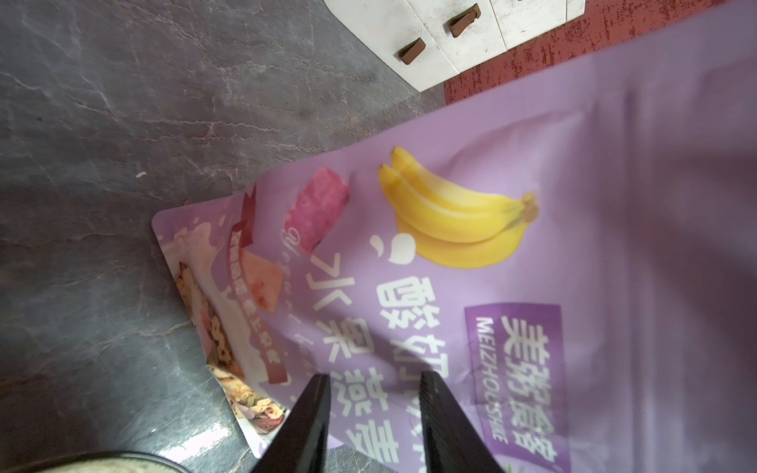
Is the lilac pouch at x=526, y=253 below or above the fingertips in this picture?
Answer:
In the picture, the lilac pouch at x=526, y=253 is above the fingertips.
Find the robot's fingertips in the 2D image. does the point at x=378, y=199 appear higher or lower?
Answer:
In the 2D image, the point at x=378, y=199 appears higher than the robot's fingertips.
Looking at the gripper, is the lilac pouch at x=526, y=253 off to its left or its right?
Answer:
The answer is right.
